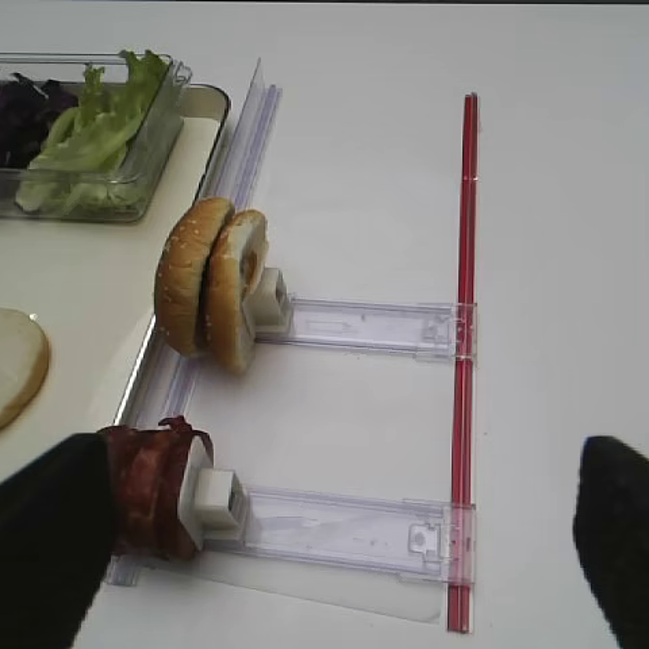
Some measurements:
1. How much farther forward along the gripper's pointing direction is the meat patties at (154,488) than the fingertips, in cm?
11.4 cm
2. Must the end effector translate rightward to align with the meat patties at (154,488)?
no
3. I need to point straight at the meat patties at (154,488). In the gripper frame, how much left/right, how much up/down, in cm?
left 7.3 cm, down 8.7 cm
